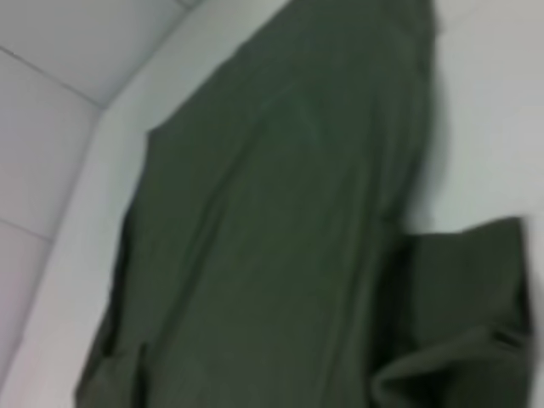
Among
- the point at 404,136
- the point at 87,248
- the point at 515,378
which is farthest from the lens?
the point at 87,248

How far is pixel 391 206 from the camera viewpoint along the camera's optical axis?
332mm

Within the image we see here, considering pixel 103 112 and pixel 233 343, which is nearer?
pixel 233 343

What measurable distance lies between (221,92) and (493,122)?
1.487 ft

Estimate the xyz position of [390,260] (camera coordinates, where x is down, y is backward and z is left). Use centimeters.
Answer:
(3.3, -31.1, -6.9)

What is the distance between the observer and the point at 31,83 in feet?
3.827

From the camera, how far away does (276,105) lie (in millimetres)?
548

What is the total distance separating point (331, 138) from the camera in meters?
0.434

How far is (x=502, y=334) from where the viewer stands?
0.238 m

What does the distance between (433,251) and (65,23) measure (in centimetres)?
101.8

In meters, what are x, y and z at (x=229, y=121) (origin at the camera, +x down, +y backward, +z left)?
(-0.105, -0.630, 0.058)

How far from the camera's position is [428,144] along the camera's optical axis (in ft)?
1.125

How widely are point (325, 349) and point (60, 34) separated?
1015 mm

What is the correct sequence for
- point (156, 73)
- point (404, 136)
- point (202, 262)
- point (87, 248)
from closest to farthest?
point (404, 136) < point (202, 262) < point (87, 248) < point (156, 73)

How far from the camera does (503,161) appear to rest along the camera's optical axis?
292 millimetres

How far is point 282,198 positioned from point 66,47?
2.876 ft

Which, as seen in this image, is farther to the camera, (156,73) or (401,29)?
(156,73)

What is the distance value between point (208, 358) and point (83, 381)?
227 millimetres

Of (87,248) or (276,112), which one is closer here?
(276,112)

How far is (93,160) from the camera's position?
3.732 feet

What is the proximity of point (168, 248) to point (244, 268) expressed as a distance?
0.182m

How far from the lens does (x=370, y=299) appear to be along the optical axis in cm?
31.2

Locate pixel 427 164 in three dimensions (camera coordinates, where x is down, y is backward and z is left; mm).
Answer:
(-27, -336, -98)
